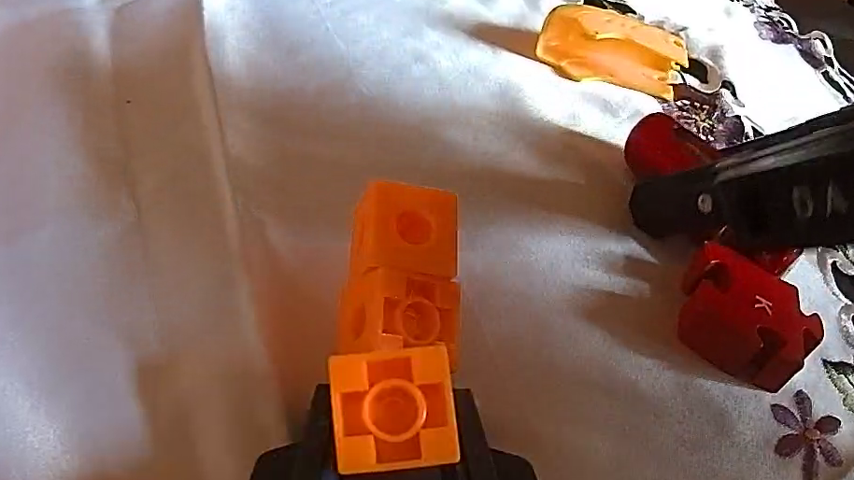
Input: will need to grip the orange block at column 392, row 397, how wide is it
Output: Around 2.0 cm, I'd say.
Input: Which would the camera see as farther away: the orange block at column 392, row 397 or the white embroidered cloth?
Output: The white embroidered cloth, I'd say.
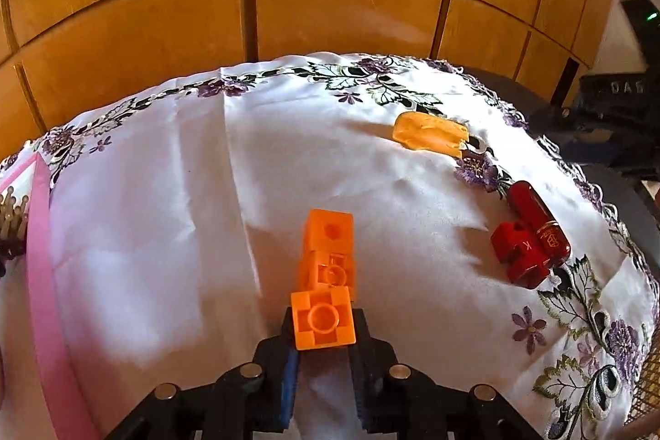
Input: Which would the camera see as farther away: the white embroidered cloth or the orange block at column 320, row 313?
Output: The white embroidered cloth, I'd say.
